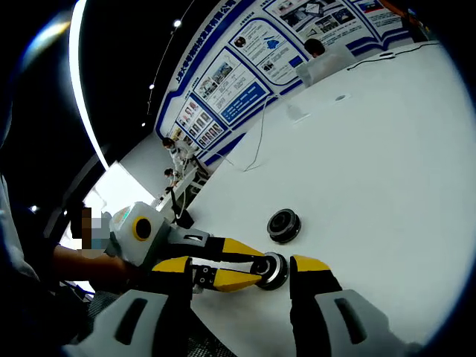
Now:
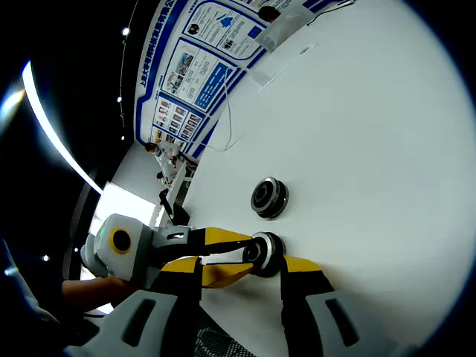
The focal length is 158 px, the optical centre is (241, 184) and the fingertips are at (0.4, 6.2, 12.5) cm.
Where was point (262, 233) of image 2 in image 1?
[273, 254]
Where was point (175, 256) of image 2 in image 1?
[181, 254]
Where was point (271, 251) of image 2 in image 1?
[278, 269]
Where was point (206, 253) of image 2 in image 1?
[218, 259]
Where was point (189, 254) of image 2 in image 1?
[200, 256]
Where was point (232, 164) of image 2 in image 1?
[251, 187]
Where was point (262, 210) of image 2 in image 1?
[276, 235]
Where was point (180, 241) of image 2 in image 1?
[197, 243]
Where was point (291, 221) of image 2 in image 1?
[300, 248]
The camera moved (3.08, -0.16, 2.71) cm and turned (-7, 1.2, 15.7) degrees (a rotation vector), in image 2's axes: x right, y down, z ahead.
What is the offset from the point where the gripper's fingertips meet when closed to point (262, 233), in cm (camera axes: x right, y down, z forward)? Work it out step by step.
Same point in image 1: (273, 254)
Lens distortion: too large to triangulate
Depth ~ 13.9 cm
Right of the camera ~ 1.9 cm
Down from the camera ~ 4.6 cm
From the fingertips = (right, down, depth) - fingertips = (1.9, 4.6, 13.9) - (0.4, 6.2, 12.5) = (1.5, -1.6, 1.4) cm
Between the fingers? maybe
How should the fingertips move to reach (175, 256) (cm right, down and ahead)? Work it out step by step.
Same point in image 1: (181, 254)
Lens distortion: too large to triangulate
Depth ~ 16.1 cm
Right of the camera ~ -7.8 cm
Down from the camera ~ 8.5 cm
From the fingertips = (right, down, depth) - fingertips = (-7.8, 8.5, 16.1) - (0.4, 6.2, 12.5) = (-8.2, 2.3, 3.6) cm
Between the fingers? no
